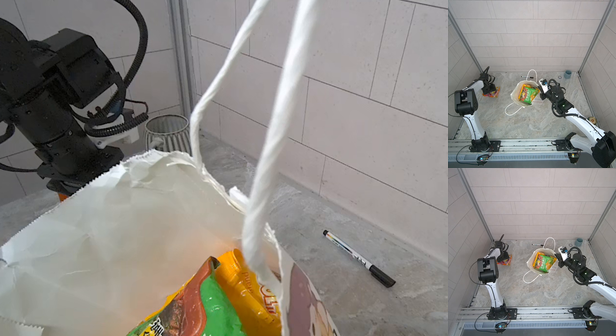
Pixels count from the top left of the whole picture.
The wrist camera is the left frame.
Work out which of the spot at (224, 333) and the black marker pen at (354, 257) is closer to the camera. The nearer one is the spot at (224, 333).
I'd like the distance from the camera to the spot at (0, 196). Estimated at 72.5 cm.
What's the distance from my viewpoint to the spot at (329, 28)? 53.9 cm.
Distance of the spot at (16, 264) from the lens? Somewhere near 24.8 cm.
